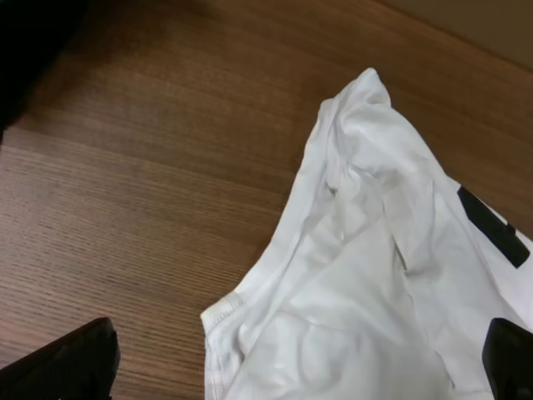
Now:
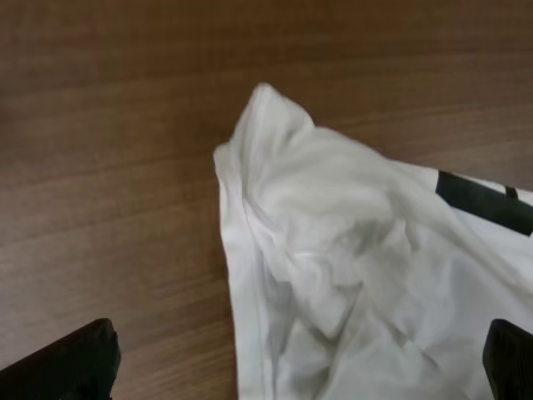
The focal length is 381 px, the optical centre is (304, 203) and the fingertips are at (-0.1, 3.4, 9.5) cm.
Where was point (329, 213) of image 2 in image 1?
[381, 154]
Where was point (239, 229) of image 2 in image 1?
[318, 146]
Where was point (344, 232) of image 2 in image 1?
[386, 169]
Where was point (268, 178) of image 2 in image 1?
[354, 112]
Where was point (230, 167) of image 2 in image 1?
[330, 109]
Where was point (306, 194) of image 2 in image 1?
[371, 137]
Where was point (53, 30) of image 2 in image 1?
[269, 9]
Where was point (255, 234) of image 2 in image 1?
[327, 152]
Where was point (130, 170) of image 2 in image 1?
[271, 88]
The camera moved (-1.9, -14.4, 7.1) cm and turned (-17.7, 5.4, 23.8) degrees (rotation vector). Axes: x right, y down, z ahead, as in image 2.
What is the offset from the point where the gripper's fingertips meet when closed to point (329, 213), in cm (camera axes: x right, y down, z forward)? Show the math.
Match in image 1: (381, 154)
Lens distortion: small
With the camera's turn undone = (381, 154) rotated by (17.7, -5.4, -23.8) degrees = (297, 7)
Shift in y = 7 - 213 = -206 px
Pixels from centre = 7 - 203 = -196 px
Depth = (focal length * move down - pixels from centre * move ahead) / shift = (381 * (-14.4) - (-196) * 7.1) / (-206) = (-5486.4 - (-1391.6)) / (-206) = -4094.8 / (-206) = 19.9 cm
Right of the camera = (x - centre x) * depth / focal length = (329 - 304) * 19.9 / 381 = 1.3 cm
Down from the camera = (y - centre y) * depth / focal length = (213 - 203) * 19.9 / 381 = 0.5 cm
From the fingertips = (right, down, depth) - fingertips = (1.3, 0.5, 19.9) - (-0.1, 3.4, 9.5) = (1.4, -2.9, 10.4) cm
Between the fingers? no
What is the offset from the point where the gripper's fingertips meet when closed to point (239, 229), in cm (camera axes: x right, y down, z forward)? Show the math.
Match in image 1: (318, 146)
Lens distortion: small
With the camera's turn undone = (318, 146) rotated by (17.7, -5.4, -23.8) degrees = (230, 25)
Shift in y = 25 - 229 = -204 px
Pixels from centre = 25 - 203 = -178 px
Depth = (focal length * move down - pixels from centre * move ahead) / shift = (381 * (-14.4) - (-178) * 7.1) / (-204) = (-5486.4 - (-1263.8)) / (-204) = -4222.6 / (-204) = 20.7 cm
Right of the camera = (x - centre x) * depth / focal length = (239 - 304) * 20.7 / 381 = -3.5 cm
Down from the camera = (y - centre y) * depth / focal length = (229 - 203) * 20.7 / 381 = 1.4 cm
From the fingertips = (right, down, depth) - fingertips = (-3.5, 1.4, 20.7) - (-0.1, 3.4, 9.5) = (-3.4, -2.0, 11.2) cm
Between the fingers? no
